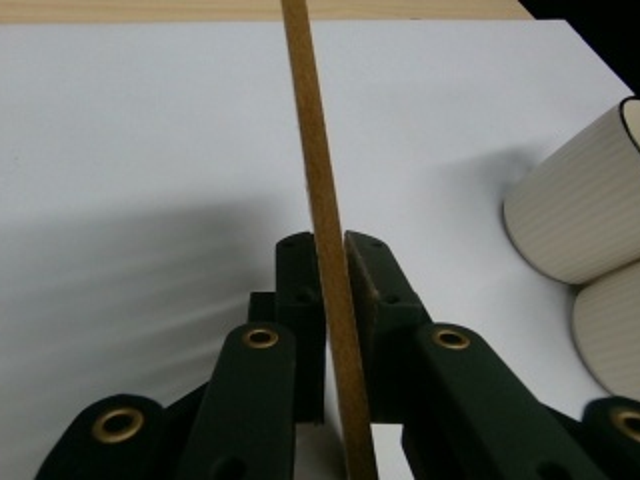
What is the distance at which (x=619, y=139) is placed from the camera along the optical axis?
0.248 meters

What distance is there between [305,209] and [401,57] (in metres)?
0.206

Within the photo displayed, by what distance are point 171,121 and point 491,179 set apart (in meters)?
0.238

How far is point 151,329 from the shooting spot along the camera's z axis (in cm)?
18.4

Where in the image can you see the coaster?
(313, 151)

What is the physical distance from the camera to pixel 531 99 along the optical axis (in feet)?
1.438

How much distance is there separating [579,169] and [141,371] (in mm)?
264

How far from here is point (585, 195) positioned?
0.868 ft

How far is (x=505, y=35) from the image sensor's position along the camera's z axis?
1.610 ft

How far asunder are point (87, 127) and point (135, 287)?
94 mm

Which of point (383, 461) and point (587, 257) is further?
point (587, 257)

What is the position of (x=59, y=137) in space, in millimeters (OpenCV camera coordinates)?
(-133, -52, 211)

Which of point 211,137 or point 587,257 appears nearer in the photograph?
point 211,137

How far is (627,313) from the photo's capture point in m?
0.260

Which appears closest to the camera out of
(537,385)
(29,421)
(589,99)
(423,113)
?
(29,421)

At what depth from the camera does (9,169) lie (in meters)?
0.192

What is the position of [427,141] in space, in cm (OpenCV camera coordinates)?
(8.0, -7.5, 33.4)

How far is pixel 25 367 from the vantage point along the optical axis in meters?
0.158
